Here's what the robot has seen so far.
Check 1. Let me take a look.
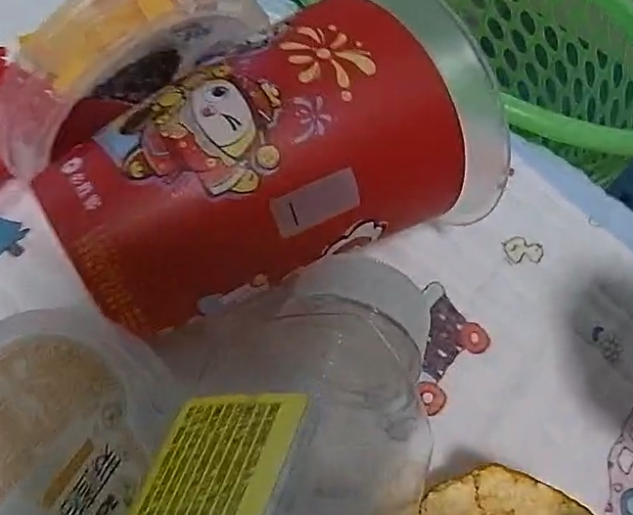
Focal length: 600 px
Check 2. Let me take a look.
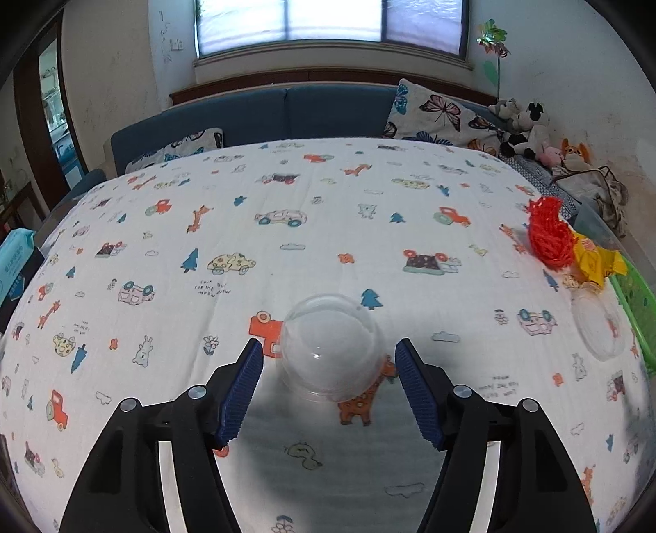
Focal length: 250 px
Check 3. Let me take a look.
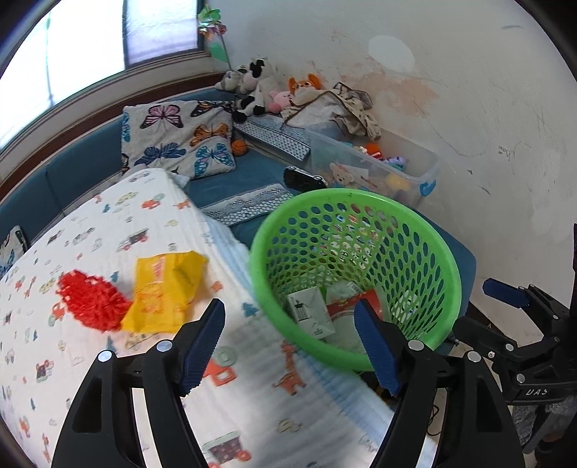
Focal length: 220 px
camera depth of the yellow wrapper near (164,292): 7.0 inches
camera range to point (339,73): 28.9 inches
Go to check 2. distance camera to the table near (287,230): 9.3 inches
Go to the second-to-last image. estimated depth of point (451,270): 7.9 inches
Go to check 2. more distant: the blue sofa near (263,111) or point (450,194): the blue sofa near (263,111)
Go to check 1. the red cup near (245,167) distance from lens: 5.5 inches
